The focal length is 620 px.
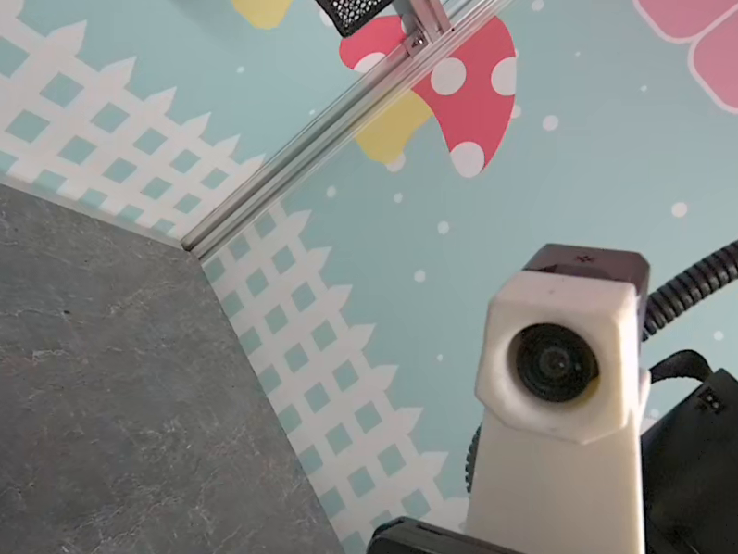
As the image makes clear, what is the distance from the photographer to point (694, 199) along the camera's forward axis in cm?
69.0

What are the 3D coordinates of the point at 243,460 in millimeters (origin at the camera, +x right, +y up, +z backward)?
(-133, -187, -660)

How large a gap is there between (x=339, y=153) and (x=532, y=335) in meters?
0.759

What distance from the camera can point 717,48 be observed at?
2.341 feet

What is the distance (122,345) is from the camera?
611 millimetres

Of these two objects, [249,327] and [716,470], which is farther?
[249,327]

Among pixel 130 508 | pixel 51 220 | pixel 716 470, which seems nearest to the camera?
pixel 716 470

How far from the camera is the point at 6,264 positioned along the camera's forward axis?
21.49 inches

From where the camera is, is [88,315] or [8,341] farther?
[88,315]

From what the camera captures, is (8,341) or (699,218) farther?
(699,218)

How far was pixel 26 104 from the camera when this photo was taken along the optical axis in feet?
2.039

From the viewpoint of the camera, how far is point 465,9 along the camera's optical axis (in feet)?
2.683

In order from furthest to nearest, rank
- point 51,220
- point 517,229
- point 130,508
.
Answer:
1. point 517,229
2. point 51,220
3. point 130,508

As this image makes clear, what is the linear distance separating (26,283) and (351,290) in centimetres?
39.2

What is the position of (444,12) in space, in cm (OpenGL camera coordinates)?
(9.6, 29.8, -79.0)

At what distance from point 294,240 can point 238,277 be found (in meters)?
0.101

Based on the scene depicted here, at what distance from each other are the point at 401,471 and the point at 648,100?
1.664 feet

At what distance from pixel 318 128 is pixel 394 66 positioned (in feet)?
0.416

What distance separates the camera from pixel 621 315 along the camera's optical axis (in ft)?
0.417

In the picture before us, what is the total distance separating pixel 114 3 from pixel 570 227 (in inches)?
20.49

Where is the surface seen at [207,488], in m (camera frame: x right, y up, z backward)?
(-0.152, -0.191, -0.583)

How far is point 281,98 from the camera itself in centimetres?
80.6

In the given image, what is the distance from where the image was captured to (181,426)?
609 millimetres
